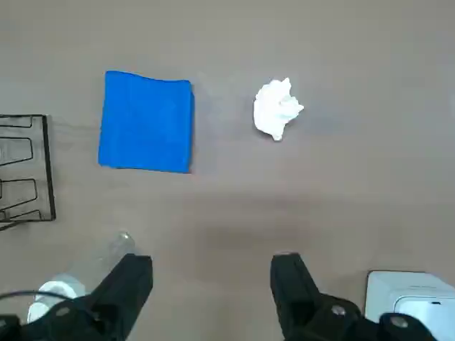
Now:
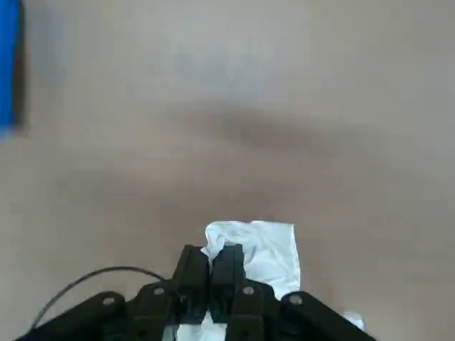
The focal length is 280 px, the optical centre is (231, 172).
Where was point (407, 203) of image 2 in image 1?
[443, 172]
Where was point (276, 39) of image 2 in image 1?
[339, 90]
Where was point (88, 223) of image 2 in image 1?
[235, 227]
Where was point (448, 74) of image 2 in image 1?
[441, 91]
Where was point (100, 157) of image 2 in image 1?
[242, 179]
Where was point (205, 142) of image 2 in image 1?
[307, 157]
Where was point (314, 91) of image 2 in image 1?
[367, 115]
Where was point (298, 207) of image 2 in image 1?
[373, 188]
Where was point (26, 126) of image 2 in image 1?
[194, 168]
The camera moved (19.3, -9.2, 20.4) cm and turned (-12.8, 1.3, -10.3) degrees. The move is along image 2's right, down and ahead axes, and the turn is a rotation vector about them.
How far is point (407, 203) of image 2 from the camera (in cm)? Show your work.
In image 1: (443, 172)
Lens distortion: small
Corrected for the turn = (443, 172) rotated by (12.8, -1.3, 10.3) degrees = (437, 147)
Parallax in y = 147 - 203 = -56 px
Pixels from centre = 147 - 172 = -25 px
Depth = (focal length · move down - pixels from centre · move ahead) / parallax = (280 · (-9.2) - (-25) · 20.4) / (-56) = (-2576 - (-510)) / (-56) = -2066 / (-56) = 36.9 cm
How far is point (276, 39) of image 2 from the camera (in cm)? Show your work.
In image 1: (339, 90)
Lens distortion: small
Corrected for the turn = (339, 90) rotated by (12.8, -1.3, 10.3) degrees = (361, 40)
Parallax in x = 361 - 276 = 85 px
Pixels from centre = 361 - 231 = 130 px
Depth = (focal length · move right - pixels from centre · move ahead) / parallax = (280 · 19.3 - 130 · 20.4) / 85 = (5404 - 2652) / 85 = 2752 / 85 = 32.4 cm
